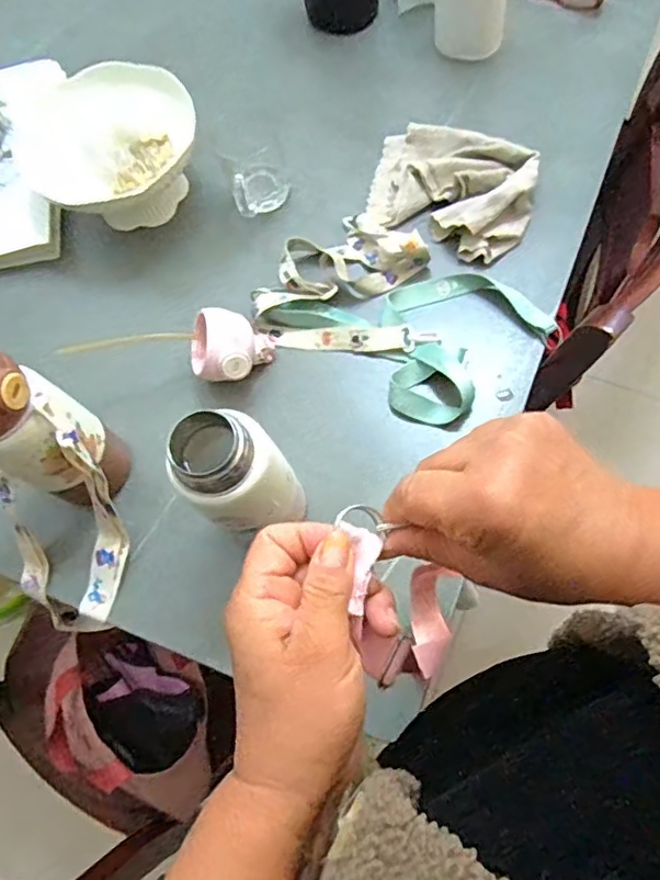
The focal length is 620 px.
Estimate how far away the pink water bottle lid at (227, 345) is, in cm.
62.8
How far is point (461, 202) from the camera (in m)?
0.672
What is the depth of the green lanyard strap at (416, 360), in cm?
64.5
